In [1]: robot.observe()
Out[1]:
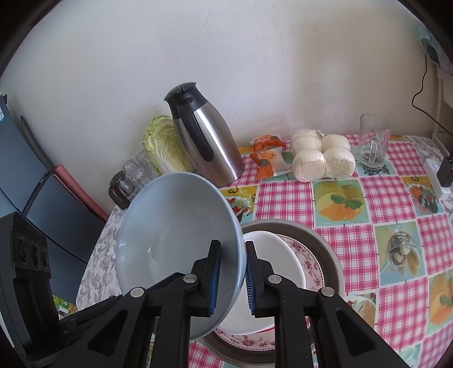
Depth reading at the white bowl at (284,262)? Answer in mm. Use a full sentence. The camera depth at the white bowl at (284,262) is 174 millimetres.
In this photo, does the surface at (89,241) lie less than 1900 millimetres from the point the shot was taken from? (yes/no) Yes.
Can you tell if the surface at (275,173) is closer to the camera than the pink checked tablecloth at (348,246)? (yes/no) No.
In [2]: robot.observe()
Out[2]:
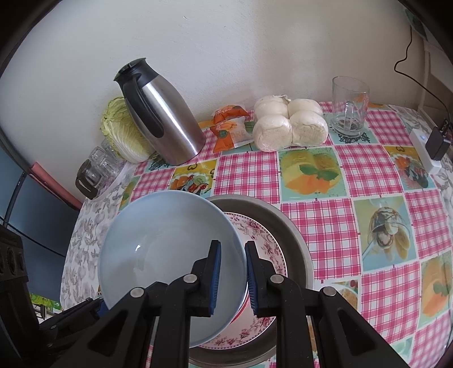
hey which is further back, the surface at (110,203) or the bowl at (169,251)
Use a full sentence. Looking at the surface at (110,203) and the bowl at (169,251), the one further back is the surface at (110,203).
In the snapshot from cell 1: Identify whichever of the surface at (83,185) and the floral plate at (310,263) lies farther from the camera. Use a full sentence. Between the surface at (83,185) and the floral plate at (310,263), the one lying at greater depth is the surface at (83,185).
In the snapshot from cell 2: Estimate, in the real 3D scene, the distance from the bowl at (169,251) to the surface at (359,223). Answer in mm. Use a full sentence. Between the bowl at (169,251) and the surface at (359,223), the distance is 263 millimetres.
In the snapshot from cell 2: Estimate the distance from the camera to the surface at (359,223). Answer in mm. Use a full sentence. The surface at (359,223) lies at roughly 213 millimetres from the camera.
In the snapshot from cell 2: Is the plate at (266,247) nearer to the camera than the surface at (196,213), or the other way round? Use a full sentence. Of the surface at (196,213) and the plate at (266,247), the shallower in depth is the surface at (196,213).
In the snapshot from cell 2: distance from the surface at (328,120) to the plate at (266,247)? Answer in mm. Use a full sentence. The direct distance between the surface at (328,120) and the plate at (266,247) works out to 342 millimetres.
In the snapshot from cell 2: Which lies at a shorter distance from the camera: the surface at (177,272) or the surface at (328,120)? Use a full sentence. The nearer to the camera, of the surface at (177,272) and the surface at (328,120), is the surface at (177,272).
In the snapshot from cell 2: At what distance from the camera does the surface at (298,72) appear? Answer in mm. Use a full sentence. The surface at (298,72) sits 354 millimetres from the camera.
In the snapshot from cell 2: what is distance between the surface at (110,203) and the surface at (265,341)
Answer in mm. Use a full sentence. The surface at (110,203) and the surface at (265,341) are 537 millimetres apart.
